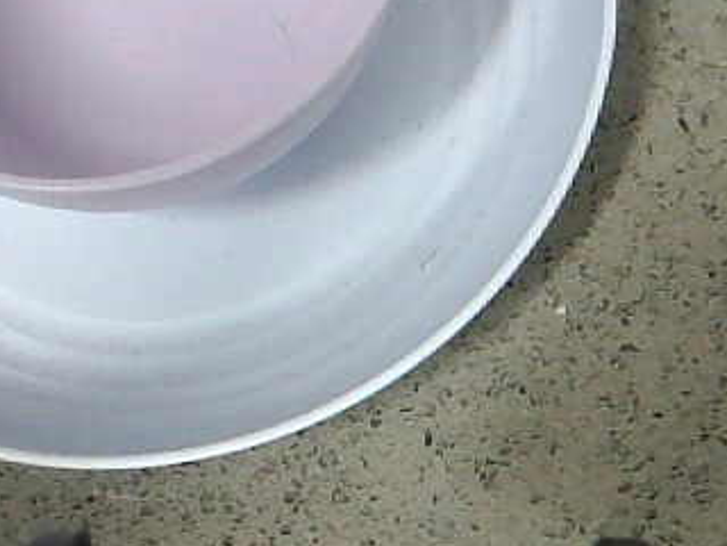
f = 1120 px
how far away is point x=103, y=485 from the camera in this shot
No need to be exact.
The z-distance from the camera to point x=103, y=485 is 26 centimeters.
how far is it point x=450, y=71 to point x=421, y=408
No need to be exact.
The Euclidean distance from point x=450, y=71 to point x=421, y=408 measures 8 centimeters.
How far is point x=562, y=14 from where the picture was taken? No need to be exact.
The photo places point x=562, y=14 at a depth of 26 centimeters.
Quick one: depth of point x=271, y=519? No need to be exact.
The distance between the lens and point x=271, y=519 is 25 centimeters.
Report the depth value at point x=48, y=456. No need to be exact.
Seen from the camera, point x=48, y=456 lies at a depth of 24 centimeters.
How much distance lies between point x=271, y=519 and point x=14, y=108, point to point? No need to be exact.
Between point x=271, y=519 and point x=14, y=108, the distance is 12 centimeters.
